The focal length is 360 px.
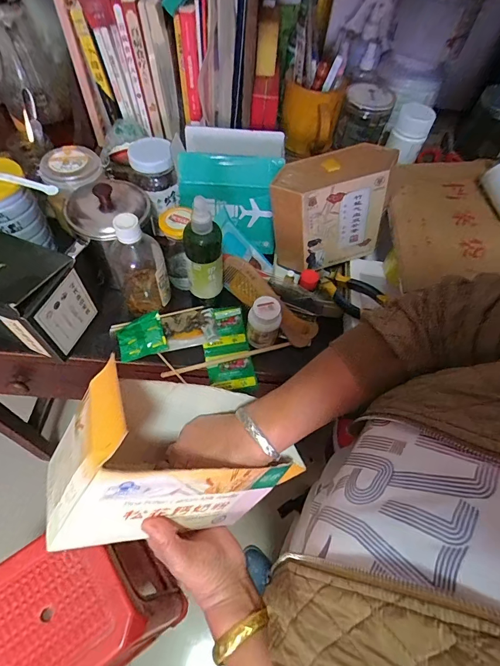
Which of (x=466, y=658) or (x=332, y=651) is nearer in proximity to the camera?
(x=466, y=658)

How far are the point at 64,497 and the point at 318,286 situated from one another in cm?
46.3

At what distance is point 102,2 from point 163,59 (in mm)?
105

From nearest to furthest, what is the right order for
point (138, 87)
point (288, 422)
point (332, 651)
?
point (332, 651), point (288, 422), point (138, 87)

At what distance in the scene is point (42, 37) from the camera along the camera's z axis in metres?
0.679

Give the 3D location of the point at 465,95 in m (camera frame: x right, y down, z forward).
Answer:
(0.475, -0.524, 0.805)

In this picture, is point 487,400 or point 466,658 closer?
point 466,658

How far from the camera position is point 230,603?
334mm

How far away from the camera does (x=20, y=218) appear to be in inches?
22.32

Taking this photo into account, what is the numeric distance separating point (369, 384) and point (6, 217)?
0.563 meters

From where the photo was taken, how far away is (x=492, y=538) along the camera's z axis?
19.3 cm

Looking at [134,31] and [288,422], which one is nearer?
[288,422]

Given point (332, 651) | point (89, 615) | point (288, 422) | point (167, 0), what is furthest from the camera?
point (89, 615)

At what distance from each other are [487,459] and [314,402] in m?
0.151

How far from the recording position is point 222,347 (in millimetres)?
575

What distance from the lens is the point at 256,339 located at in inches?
22.07

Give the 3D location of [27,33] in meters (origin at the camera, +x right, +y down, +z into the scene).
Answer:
(-0.348, -0.469, 0.570)

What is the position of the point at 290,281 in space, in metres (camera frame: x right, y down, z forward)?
(0.068, -0.086, 0.608)

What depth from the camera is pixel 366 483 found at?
267 mm

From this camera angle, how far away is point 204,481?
0.997ft

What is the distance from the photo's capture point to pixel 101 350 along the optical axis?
0.566m

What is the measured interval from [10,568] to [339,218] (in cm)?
93.5

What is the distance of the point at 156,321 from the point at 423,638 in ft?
1.607
